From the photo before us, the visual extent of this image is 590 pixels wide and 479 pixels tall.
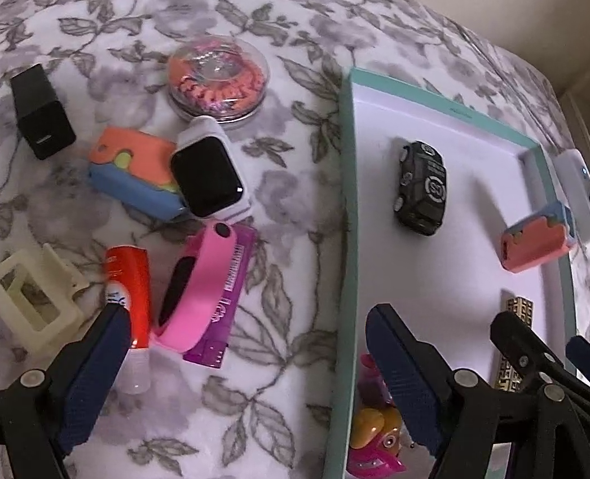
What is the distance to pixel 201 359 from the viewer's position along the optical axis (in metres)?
0.165

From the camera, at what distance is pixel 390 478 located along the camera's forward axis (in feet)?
0.579

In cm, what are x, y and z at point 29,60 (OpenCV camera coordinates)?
(-21.4, -14.6, 19.3)

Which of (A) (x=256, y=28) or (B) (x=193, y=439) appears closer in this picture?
(B) (x=193, y=439)

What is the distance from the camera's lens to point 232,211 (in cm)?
17.8

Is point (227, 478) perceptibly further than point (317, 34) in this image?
No

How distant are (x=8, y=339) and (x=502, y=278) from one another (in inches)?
13.77

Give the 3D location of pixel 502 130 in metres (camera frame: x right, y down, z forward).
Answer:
(0.206, -0.100, 0.284)

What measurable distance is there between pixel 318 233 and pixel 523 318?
0.178 meters

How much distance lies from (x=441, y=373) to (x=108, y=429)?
16.4 cm

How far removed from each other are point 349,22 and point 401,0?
0.436 ft

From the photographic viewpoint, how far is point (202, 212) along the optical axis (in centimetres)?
17.3

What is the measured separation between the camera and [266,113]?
23.8 centimetres

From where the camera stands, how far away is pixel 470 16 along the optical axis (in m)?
0.397

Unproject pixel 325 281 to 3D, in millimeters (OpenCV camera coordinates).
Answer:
(19, 25, 209)

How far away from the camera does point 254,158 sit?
22.3 cm

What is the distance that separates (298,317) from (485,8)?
1.694 ft

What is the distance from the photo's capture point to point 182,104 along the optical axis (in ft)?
0.667

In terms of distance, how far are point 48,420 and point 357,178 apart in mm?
188

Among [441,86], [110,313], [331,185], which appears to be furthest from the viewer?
[441,86]

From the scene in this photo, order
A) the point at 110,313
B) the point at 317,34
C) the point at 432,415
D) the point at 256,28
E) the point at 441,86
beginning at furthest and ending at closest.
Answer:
the point at 441,86
the point at 317,34
the point at 256,28
the point at 110,313
the point at 432,415

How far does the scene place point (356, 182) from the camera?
0.200 metres

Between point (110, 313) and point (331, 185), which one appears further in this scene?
point (331, 185)
